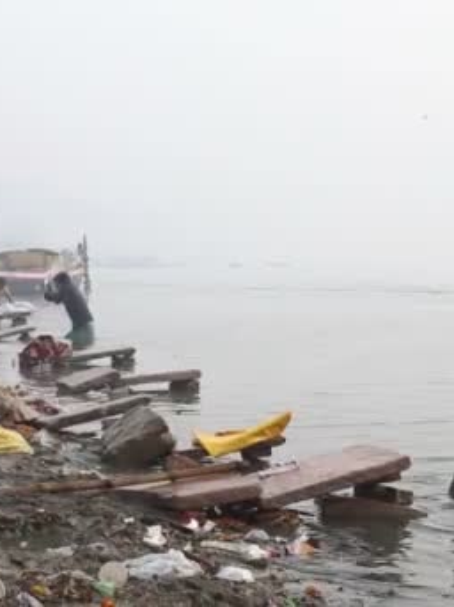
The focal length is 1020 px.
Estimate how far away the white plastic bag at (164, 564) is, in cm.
488.7
